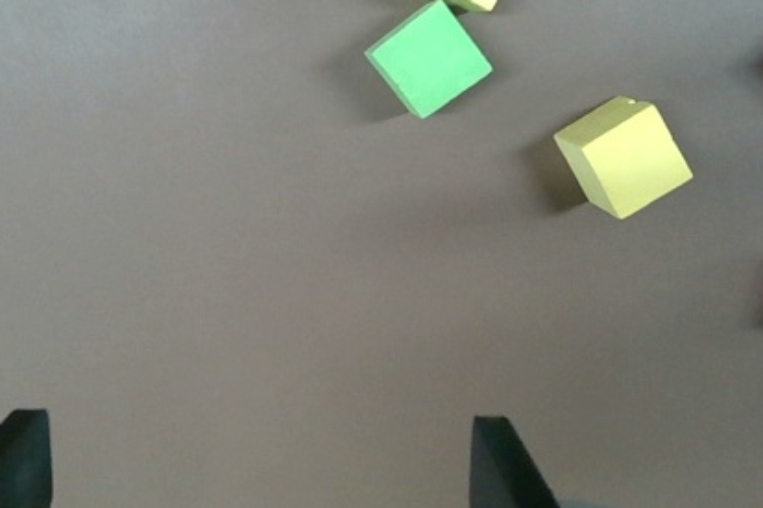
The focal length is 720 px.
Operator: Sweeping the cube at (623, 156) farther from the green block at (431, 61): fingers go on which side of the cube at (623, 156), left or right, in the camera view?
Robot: left
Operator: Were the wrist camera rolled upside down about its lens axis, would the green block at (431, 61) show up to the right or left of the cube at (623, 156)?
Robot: right
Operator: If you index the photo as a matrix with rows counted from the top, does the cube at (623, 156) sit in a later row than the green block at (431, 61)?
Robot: yes
